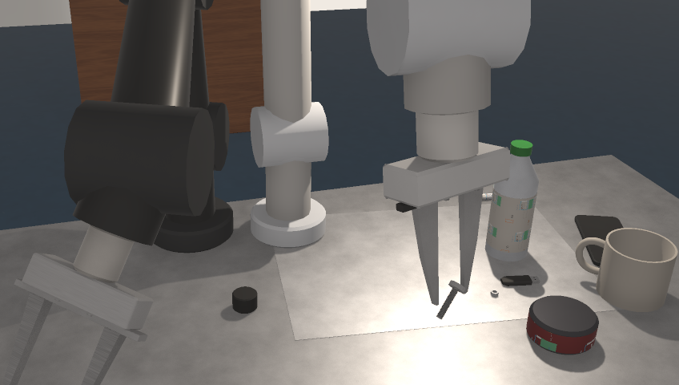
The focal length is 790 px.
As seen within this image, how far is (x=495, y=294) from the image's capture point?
107.8 cm

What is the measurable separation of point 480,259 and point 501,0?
0.654 metres

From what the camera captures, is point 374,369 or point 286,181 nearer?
point 374,369

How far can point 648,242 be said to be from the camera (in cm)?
110.4

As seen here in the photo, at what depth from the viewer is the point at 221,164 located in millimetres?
1144

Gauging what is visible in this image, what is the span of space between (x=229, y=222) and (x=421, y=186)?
0.632 m

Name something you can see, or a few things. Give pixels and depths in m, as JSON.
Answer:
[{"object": "plug", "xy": [519, 280], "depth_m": 1.105}, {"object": "can", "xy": [562, 325], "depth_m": 0.968}, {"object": "cylinder", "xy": [244, 300], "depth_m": 1.017}, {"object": "mug", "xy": [629, 273], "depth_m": 1.040}]

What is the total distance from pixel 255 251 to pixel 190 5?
404 millimetres

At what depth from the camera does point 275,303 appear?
1.050 m

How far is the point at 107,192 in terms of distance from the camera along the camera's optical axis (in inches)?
26.74

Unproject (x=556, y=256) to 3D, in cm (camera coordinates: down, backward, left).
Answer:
(9.5, -118.1, -32.4)

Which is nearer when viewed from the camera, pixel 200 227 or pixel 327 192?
pixel 200 227

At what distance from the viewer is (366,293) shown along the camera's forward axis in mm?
1076

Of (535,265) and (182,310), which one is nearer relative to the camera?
(182,310)

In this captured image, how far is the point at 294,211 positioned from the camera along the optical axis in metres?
1.172

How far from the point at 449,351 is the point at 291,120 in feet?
1.256

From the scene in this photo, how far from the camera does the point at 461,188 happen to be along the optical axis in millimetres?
619

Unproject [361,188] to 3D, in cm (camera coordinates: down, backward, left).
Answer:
(-0.6, -135.9, -3.8)
